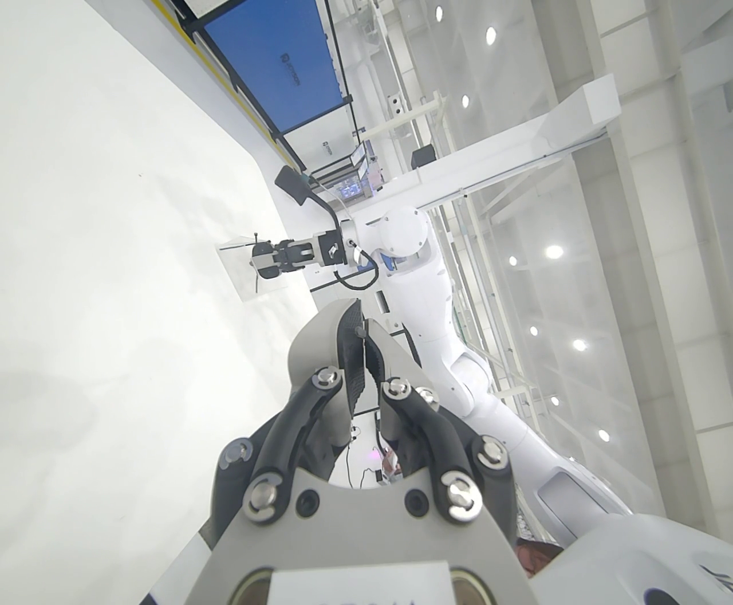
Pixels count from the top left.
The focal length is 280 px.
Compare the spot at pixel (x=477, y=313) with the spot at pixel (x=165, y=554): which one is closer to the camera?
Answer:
The spot at pixel (x=165, y=554)
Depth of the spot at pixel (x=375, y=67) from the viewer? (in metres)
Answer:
Roughly 3.458 meters
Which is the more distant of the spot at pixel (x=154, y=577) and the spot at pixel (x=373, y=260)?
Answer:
The spot at pixel (x=373, y=260)
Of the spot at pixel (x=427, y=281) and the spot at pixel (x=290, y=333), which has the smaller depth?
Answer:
The spot at pixel (x=427, y=281)
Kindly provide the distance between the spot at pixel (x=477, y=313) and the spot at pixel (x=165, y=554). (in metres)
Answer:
Roughly 5.034 meters
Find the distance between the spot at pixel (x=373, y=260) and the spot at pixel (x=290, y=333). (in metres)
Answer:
Roughly 0.233 meters
